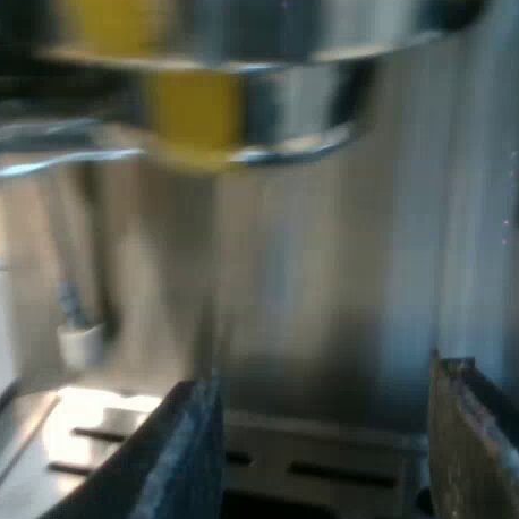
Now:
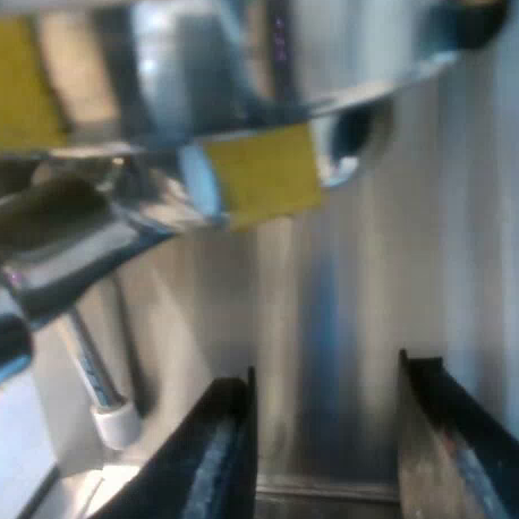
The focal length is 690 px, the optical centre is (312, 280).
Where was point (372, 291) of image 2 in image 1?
[326, 252]
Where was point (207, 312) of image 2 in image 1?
[176, 253]
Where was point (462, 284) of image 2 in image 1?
[405, 255]
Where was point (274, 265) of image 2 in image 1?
[242, 218]
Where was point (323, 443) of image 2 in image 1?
[267, 382]
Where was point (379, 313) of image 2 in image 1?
[330, 271]
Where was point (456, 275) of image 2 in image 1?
[400, 246]
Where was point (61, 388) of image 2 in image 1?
[30, 308]
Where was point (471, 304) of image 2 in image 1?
[411, 272]
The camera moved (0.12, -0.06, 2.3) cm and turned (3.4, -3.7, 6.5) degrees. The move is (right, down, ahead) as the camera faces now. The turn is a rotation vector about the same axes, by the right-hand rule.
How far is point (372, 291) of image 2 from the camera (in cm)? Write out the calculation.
In image 1: (326, 252)
Lens distortion: small
Corrected for the turn = (326, 252) rotated by (-3.4, 3.7, -6.5) degrees = (370, 289)
Shift in x = 370 - 372 = -2 px, too small to triangulate
Depth by eye: about 18.9 cm
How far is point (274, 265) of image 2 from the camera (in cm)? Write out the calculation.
In image 1: (242, 218)
Lens distortion: small
Corrected for the turn = (242, 218) rotated by (-3.4, 3.7, -6.5) degrees = (283, 265)
Shift in x = 283 - 274 = 9 px, too small to triangulate
Depth by eye: about 19.1 cm
